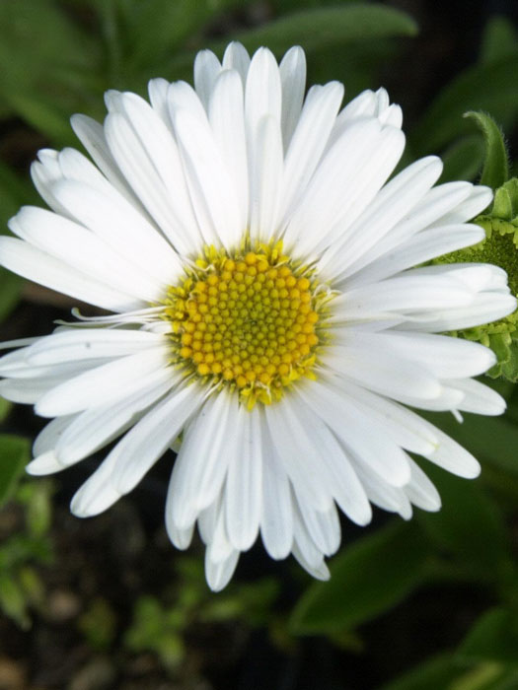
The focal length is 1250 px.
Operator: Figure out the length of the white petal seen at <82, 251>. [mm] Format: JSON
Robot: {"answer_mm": 14}
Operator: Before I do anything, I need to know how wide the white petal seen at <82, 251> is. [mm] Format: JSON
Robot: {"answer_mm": 3}
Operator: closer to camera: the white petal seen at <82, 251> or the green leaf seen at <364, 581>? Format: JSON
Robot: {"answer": "white petal"}
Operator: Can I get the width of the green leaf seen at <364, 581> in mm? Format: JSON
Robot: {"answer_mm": 8}
